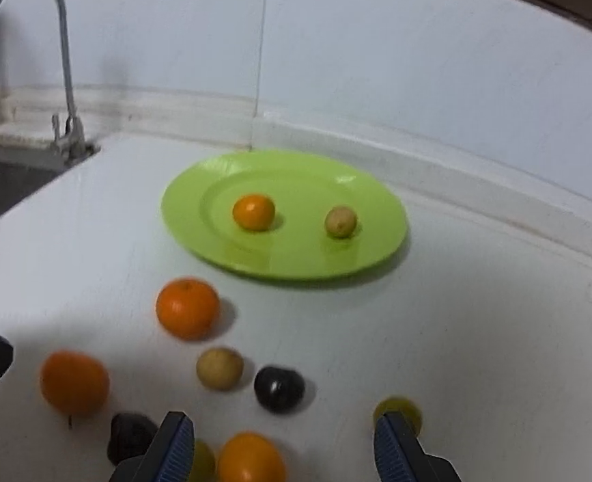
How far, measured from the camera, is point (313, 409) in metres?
0.224

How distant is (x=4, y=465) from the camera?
0.163 meters

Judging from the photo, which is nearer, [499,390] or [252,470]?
[252,470]

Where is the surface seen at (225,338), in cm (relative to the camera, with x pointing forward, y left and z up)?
(26.1, 4.5, -6.1)

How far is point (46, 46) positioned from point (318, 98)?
0.442 meters

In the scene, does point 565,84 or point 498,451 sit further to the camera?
point 565,84

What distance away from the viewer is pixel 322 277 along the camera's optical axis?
0.959ft

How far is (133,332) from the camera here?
0.255m

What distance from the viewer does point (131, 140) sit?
1.707 ft

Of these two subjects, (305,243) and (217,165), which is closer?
(305,243)

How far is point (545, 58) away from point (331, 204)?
27.7cm

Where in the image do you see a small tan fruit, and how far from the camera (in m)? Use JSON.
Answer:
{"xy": [341, 221], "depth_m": 0.346}

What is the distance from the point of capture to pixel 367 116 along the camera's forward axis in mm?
455

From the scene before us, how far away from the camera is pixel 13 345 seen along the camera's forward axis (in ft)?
0.758

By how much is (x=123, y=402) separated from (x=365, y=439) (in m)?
0.139

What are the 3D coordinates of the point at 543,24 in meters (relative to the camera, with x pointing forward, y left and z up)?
(0.331, -0.245, 0.228)

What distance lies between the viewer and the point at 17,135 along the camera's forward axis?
55.8 centimetres

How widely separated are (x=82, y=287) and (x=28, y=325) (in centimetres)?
5.1
